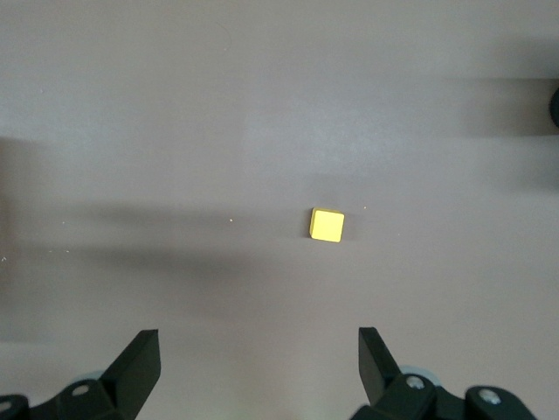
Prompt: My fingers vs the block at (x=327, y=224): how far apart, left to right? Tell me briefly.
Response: 0.094 metres right, more or less.

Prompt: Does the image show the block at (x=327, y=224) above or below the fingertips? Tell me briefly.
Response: In the image, the block at (x=327, y=224) is above the fingertips.

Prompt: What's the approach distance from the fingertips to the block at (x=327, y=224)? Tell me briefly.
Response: Approx. 0.418 metres.

